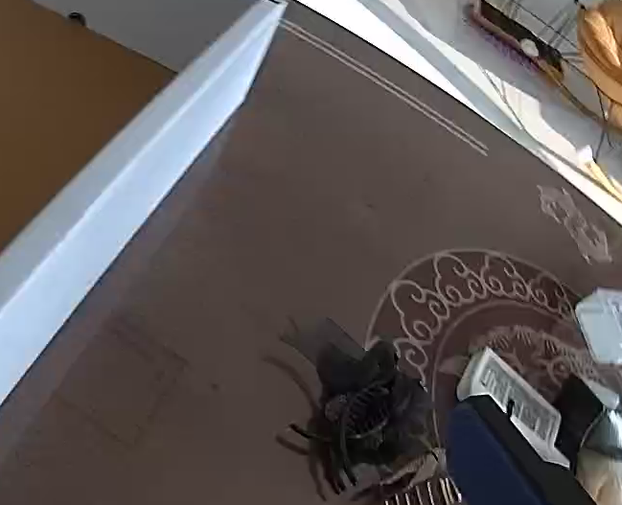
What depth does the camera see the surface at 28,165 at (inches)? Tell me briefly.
About 13.7 inches from the camera.
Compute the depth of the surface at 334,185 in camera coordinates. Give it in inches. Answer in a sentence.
I'd estimate 18.3 inches.
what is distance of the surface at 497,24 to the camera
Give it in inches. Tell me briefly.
Close to 92.4 inches.
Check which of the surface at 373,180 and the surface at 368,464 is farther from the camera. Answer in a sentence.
The surface at 373,180 is further.
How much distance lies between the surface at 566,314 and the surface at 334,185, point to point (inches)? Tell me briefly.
Around 9.8 inches, point to point.
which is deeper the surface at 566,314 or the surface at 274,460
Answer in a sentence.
It would be the surface at 566,314.
